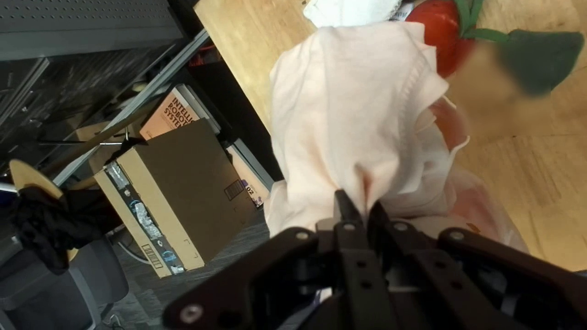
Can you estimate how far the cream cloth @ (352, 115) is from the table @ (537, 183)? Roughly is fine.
35 centimetres
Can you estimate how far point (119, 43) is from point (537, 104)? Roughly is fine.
118 centimetres
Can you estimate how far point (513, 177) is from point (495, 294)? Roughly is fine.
35 centimetres
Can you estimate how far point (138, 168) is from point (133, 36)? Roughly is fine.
62 centimetres
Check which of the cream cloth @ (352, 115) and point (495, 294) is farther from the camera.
the cream cloth @ (352, 115)
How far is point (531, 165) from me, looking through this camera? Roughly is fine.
39 centimetres
